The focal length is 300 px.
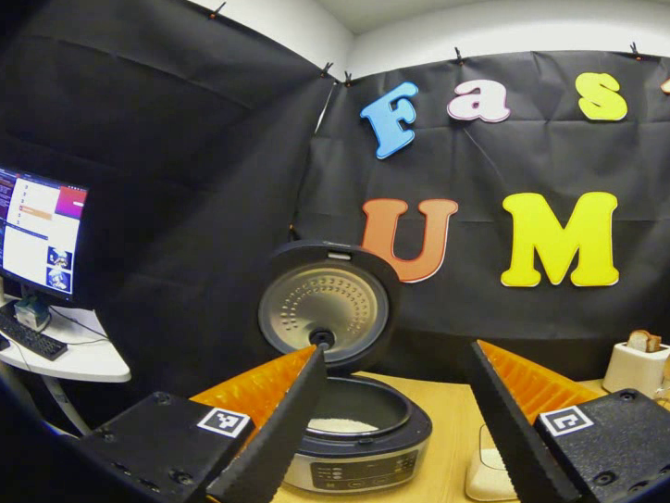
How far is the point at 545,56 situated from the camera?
0.62m

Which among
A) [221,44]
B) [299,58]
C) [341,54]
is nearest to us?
[221,44]

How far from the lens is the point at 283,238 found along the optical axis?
3.587 feet

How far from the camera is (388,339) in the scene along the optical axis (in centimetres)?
45.9

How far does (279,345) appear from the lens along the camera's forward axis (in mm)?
423

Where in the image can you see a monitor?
[28, 230]

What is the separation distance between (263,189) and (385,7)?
75.08 inches

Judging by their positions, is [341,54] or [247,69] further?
[341,54]

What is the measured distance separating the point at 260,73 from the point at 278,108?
0.19 m

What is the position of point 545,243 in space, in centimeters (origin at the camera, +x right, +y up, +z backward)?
(53.7, 1.3, -61.5)

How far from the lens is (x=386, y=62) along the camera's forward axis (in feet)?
4.76

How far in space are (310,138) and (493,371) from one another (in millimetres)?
1216

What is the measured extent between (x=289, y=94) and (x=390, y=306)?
1062mm

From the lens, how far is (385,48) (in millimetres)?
1487

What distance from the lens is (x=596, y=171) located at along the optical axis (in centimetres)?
52.9

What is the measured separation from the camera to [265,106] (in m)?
0.98

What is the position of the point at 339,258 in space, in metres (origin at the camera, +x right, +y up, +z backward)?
(0.005, -0.011, -0.385)

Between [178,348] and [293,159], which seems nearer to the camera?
[178,348]

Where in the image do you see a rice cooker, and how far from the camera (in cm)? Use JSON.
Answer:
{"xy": [354, 433], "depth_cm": 26.3}
